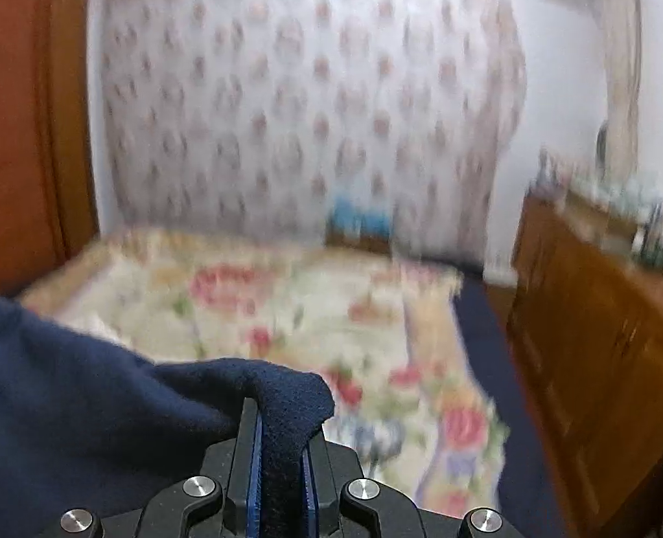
est. distance the spot at pixel (186,324) to the spot at pixel (422,158) (centimetres) = 142.5
the spot at pixel (439,474) distance from viewpoint (centimetres) = 61.7
direct distance the spot at pixel (259,401)–the spot at pixel (439,474) (centimetres) = 63.7
closest between the spot at pixel (469,463) and the spot at pixel (422,158) = spot at pixel (469,463)
distance between the spot at pixel (80,215) and the spot at pixel (469,463) (centimetres) = 222.8
which farther the spot at pixel (80,215) vs the spot at pixel (186,324) = spot at pixel (80,215)
front-most of the spot at pixel (259,401), the spot at pixel (273,276) = spot at pixel (259,401)
